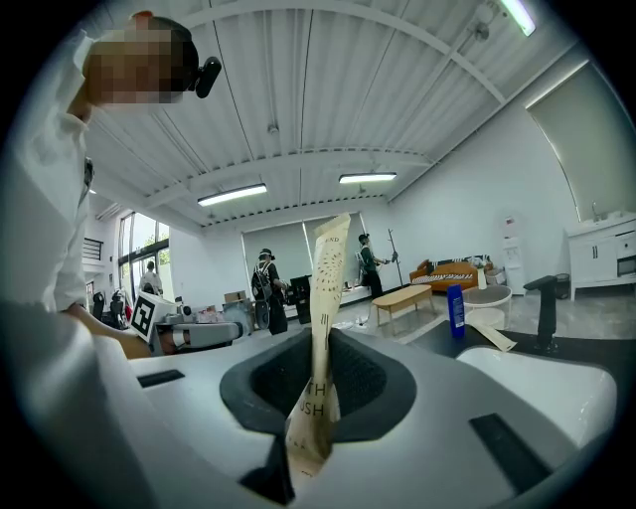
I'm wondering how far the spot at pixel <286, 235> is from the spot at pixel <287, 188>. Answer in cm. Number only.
143.3
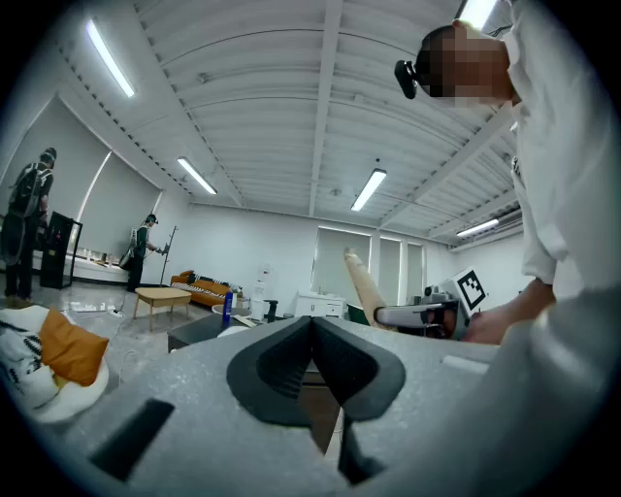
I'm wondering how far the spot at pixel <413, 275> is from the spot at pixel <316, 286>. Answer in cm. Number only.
301.4
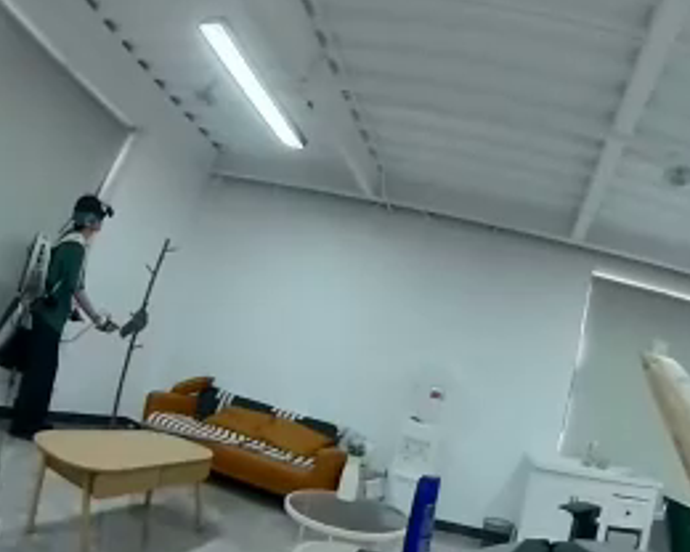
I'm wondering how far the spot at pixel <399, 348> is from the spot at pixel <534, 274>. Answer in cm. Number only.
142.1
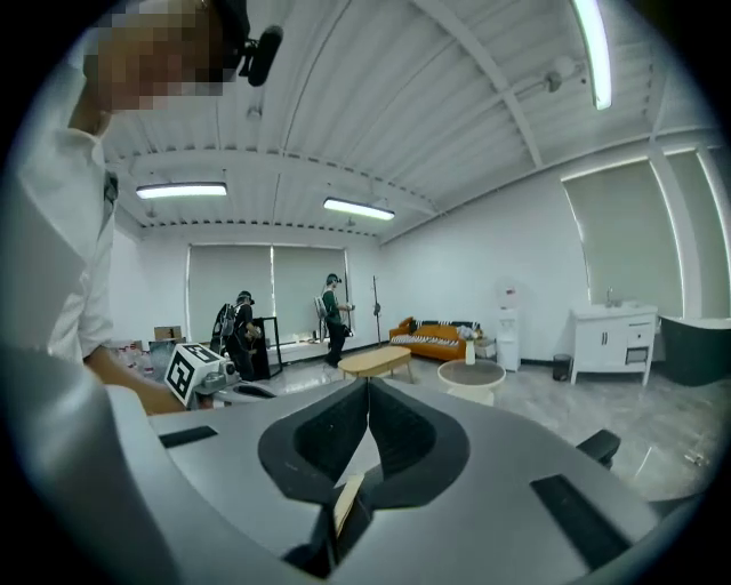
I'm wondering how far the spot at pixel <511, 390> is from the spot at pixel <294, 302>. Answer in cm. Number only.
411.9
